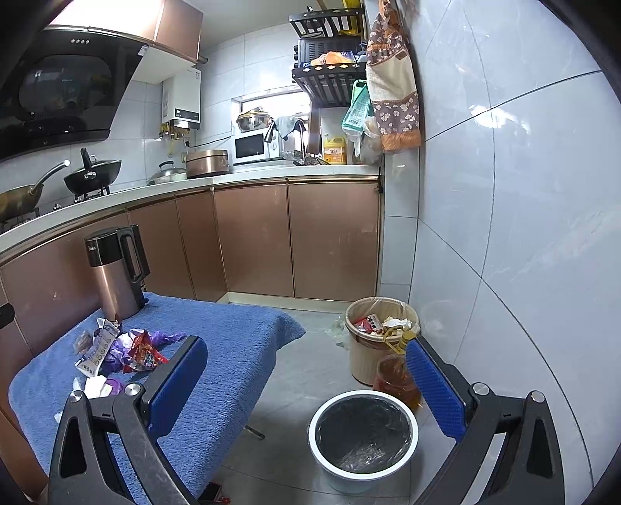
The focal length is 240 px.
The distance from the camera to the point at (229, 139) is 162.9 cm.
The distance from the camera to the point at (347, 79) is 90.7 cm.
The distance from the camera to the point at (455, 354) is 42.2 cm.
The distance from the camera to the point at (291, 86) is 141.0 cm.
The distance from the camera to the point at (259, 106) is 157.0 cm.
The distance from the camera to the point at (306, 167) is 107.2 cm.
